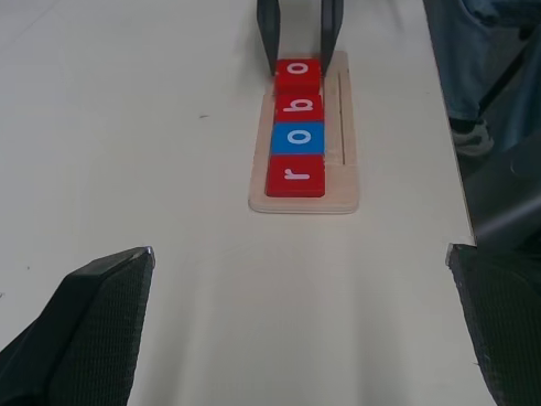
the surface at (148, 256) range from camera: 101mm
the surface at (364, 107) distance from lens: 298mm
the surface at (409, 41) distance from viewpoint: 357mm
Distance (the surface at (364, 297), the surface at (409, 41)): 245mm
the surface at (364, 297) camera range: 199mm
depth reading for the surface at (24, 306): 206mm
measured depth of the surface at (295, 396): 170mm
